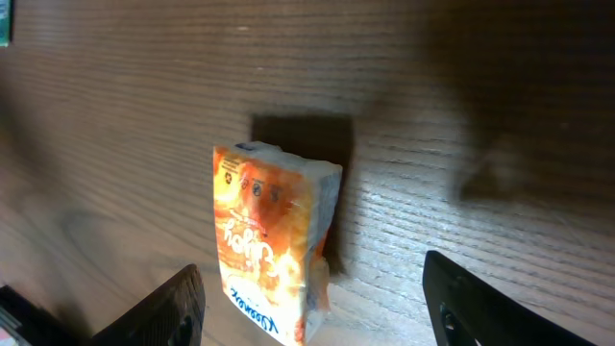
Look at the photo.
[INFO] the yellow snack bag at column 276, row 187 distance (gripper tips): 3 cm
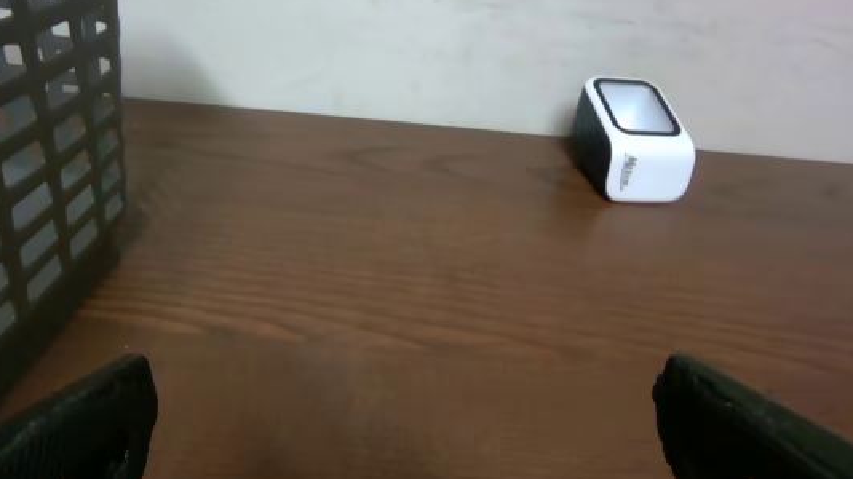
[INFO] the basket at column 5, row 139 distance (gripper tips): 22 cm
